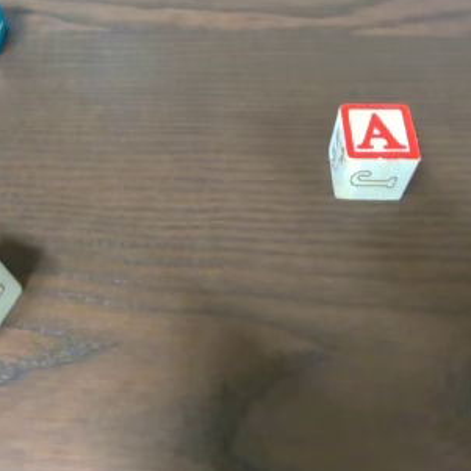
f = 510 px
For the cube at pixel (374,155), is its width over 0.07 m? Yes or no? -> No
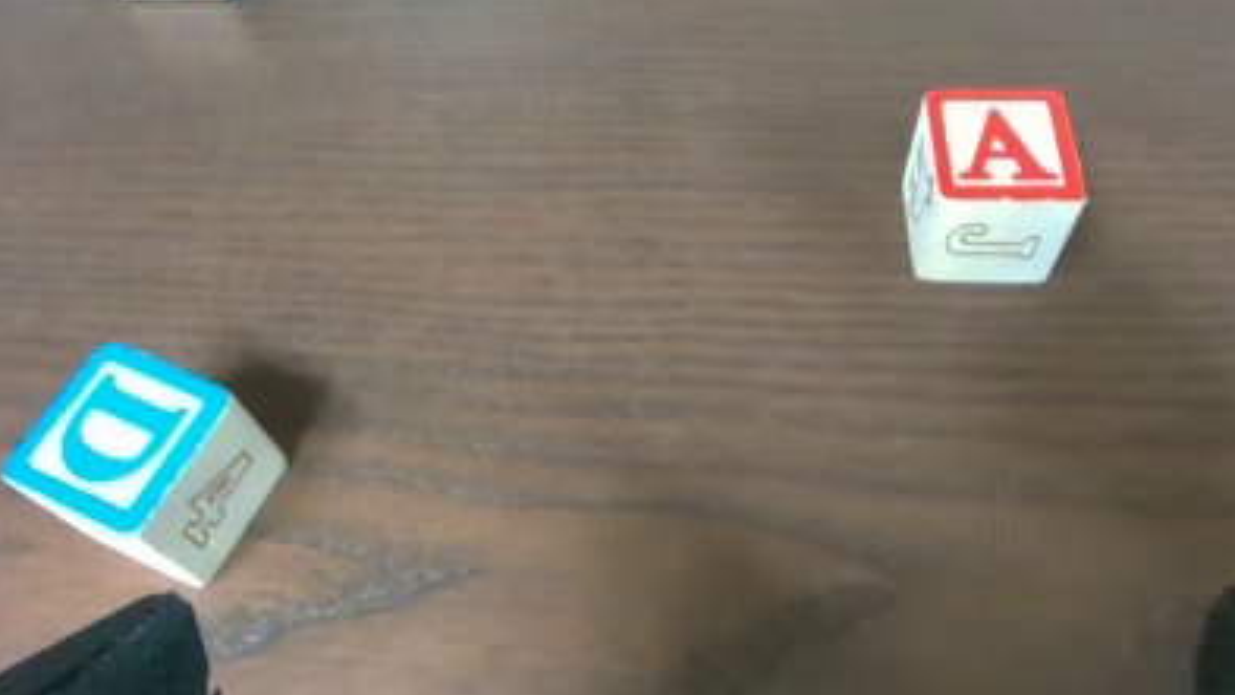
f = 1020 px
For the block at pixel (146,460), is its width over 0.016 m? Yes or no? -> Yes
